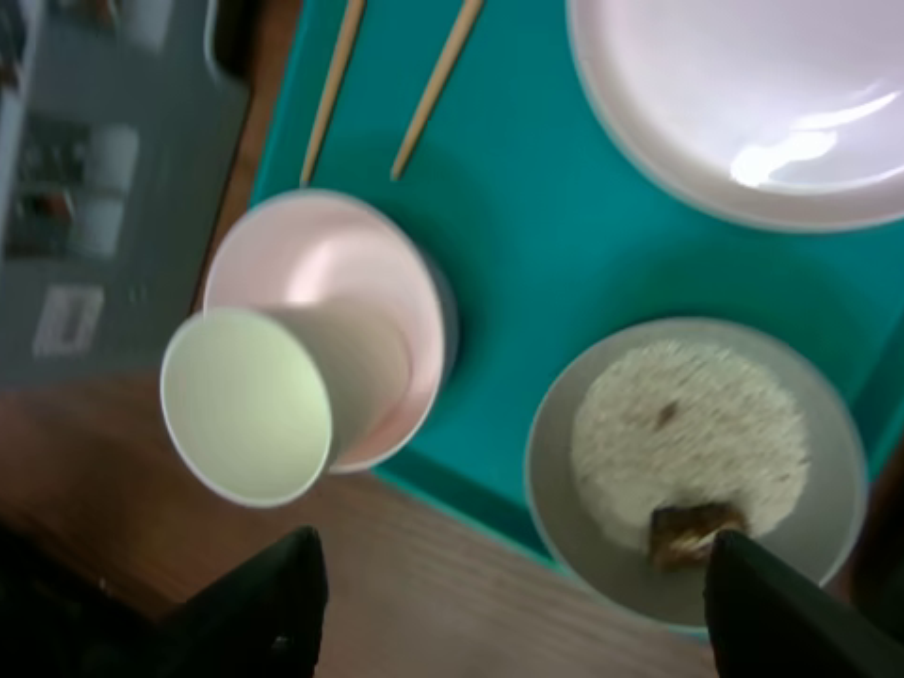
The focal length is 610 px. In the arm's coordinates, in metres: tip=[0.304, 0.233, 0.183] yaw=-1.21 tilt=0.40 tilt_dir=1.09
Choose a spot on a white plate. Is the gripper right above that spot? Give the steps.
White plate: pixel (816, 113)
Where the gripper would land: (623, 365)
Gap right in the picture ≈ 0.070 m
Gap up in the picture ≈ 0.101 m
Picture right, in the arm's axes = (cos(yaw), sin(yaw)) = (cos(-1.21), sin(-1.21)) = (0.353, -0.936)
Picture up, in the arm's axes = (-sin(yaw), cos(yaw)) = (0.936, 0.353)
Move = gap right · picture right + gap up · picture up = 0.070 · (0.353, -0.936) + 0.101 · (0.936, 0.353) = (0.119, -0.030) m
Goal = tip + move = (0.304, 0.233) + (0.119, -0.030) = (0.423, 0.203) m
Length of the move = √(0.119² + (-0.030)²) = 0.123 m
Lined up (within 0.02 m)? 0.123 ≥ 0.02, so no
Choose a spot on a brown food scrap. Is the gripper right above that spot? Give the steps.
Brown food scrap: pixel (688, 526)
Where the gripper would land: (623, 365)
Gap right in the picture ≈ 0.030 m
Gap up in the picture ≈ -0.059 m
Picture right, in the arm's axes = (cos(yaw), sin(yaw)) = (cos(-1.21), sin(-1.21)) = (0.353, -0.936)
Picture up, in the arm's axes = (-sin(yaw), cos(yaw)) = (0.936, 0.353)
Move = gap right · picture right + gap up · picture up = 0.030 · (0.353, -0.936) + (-0.059) · (0.936, 0.353) = (-0.045, -0.049) m
Goal = tip + move = (0.304, 0.233) + (-0.045, -0.049) = (0.259, 0.184) m
Length of the move = √((-0.045)² + (-0.049)²) = 0.067 m
Lined up (within 0.02 m)? 0.067 ≥ 0.02, so no
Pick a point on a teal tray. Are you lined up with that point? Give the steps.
Teal tray: pixel (575, 255)
Where the gripper would land: (623, 365)
Gap right in the picture ≈ -0.023 m
Gap up in the picture ≈ 0.046 m
Picture right, in the arm's axes = (cos(yaw), sin(yaw)) = (cos(-1.21), sin(-1.21)) = (0.353, -0.936)
Picture up, in the arm's axes = (-sin(yaw), cos(yaw)) = (0.936, 0.353)
Move = gap right · picture right + gap up · picture up = -0.023 · (0.353, -0.936) + 0.046 · (0.936, 0.353) = (0.035, 0.038) m
Goal = tip + move = (0.304, 0.233) + (0.035, 0.038) = (0.339, 0.271) m
Length of the move = √(0.035² + 0.038²) = 0.052 m
Lined up (within 0.02 m)? 0.052 ≥ 0.02, so no
